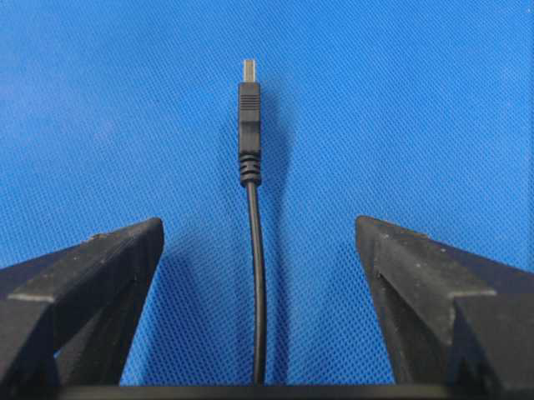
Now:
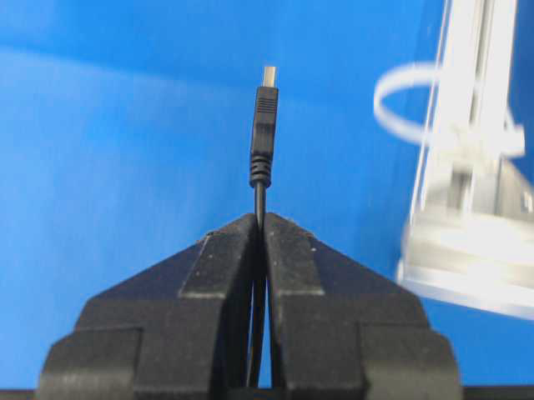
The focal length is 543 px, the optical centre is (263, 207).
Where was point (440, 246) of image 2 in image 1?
out of view
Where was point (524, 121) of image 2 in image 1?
out of view
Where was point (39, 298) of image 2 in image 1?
out of view
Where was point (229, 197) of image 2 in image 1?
out of view
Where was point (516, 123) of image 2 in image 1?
out of view
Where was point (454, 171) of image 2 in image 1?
out of view
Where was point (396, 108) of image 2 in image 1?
out of view
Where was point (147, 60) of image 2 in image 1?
out of view
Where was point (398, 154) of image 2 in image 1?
out of view
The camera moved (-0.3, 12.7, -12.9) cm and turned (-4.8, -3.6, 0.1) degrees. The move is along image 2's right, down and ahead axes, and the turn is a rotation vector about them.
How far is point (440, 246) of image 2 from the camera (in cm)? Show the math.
Match in image 1: out of view, so can't triangulate
Depth by eye ~ 21.2 cm
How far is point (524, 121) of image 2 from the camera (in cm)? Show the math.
Match in image 1: out of view, so can't triangulate
Depth by eye ~ 25.7 cm
